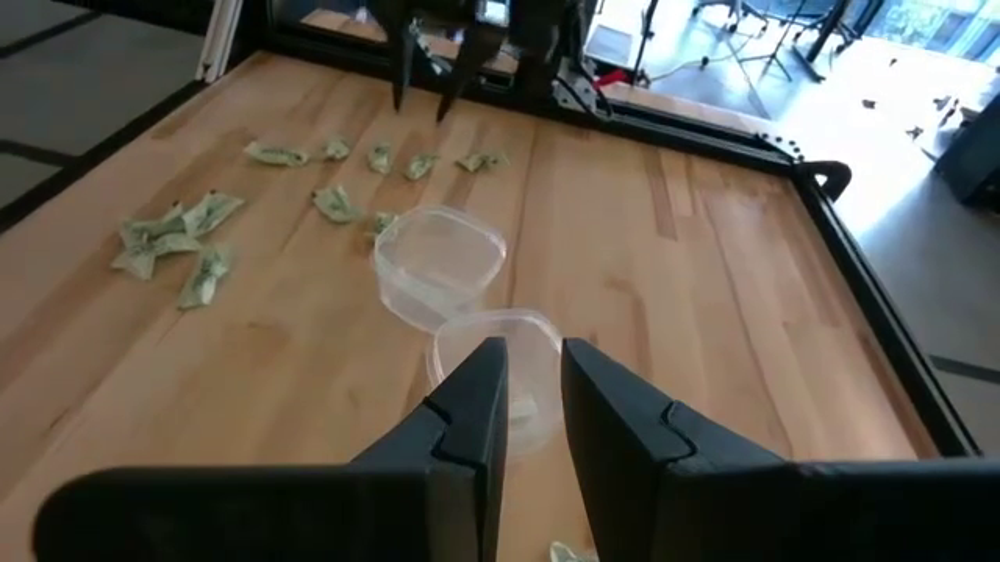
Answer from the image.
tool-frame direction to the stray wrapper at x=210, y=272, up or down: down
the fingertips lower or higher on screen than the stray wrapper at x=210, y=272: lower
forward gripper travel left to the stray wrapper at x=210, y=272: 10 inches
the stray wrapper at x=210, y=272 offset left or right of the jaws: 9 inches left
